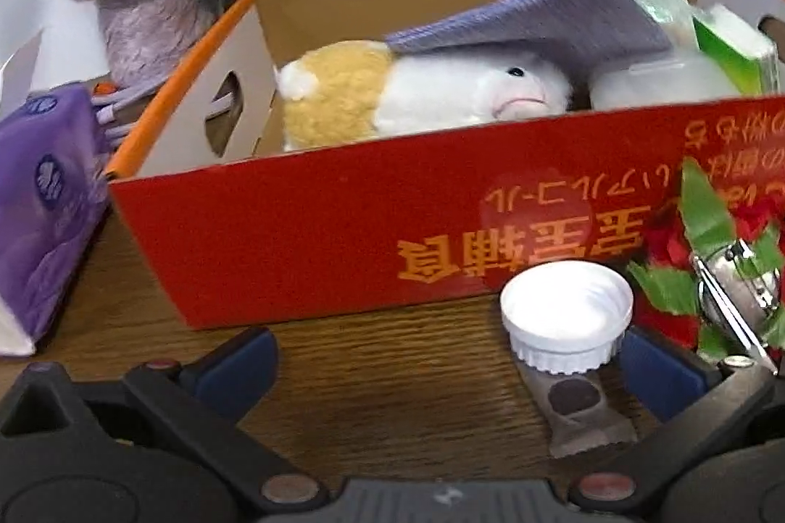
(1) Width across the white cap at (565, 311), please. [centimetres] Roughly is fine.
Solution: roughly 4 cm
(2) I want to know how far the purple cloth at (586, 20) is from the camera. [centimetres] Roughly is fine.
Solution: roughly 20 cm
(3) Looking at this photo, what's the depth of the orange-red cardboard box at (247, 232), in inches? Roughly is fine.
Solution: roughly 6 in
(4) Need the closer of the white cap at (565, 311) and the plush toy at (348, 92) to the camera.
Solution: the white cap
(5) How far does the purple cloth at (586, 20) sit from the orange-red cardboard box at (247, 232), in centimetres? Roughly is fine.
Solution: roughly 15 cm
